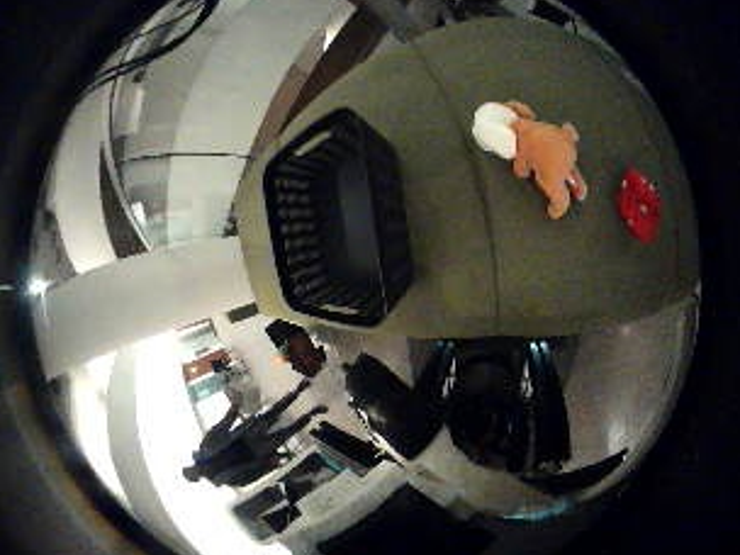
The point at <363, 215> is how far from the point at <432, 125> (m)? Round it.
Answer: Somewhere around 0.25 meters.
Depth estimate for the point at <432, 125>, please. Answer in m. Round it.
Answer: 0.28 meters or so.
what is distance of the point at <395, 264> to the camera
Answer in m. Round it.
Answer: Somewhere near 0.30 meters.
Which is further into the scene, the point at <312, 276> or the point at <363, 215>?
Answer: It would be the point at <312, 276>.
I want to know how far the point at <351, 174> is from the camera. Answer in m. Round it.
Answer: Close to 0.40 meters.
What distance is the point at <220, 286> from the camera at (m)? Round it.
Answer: Depth: 1.04 meters.
